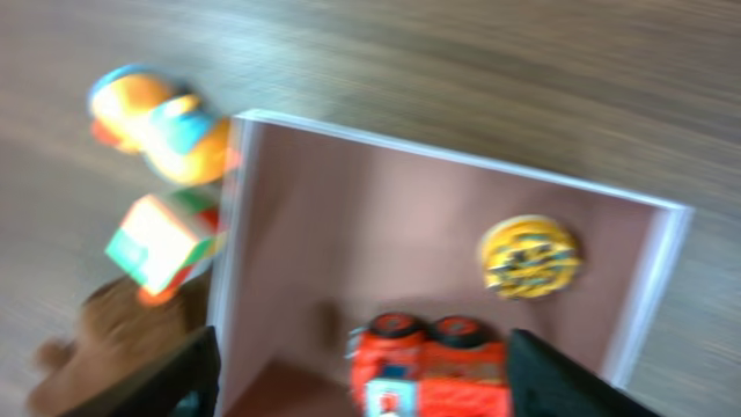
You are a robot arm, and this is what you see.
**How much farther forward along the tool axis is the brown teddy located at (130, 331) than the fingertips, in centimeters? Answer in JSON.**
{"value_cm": 12.6}

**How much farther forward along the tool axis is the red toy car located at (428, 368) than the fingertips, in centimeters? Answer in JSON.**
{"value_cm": 8.4}

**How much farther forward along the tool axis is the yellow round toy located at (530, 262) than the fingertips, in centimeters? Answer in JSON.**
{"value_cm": 10.7}

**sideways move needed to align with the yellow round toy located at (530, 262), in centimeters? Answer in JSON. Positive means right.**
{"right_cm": 9.1}

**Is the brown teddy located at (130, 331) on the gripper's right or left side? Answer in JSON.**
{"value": "left"}

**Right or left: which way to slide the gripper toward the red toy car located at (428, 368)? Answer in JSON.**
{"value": "right"}

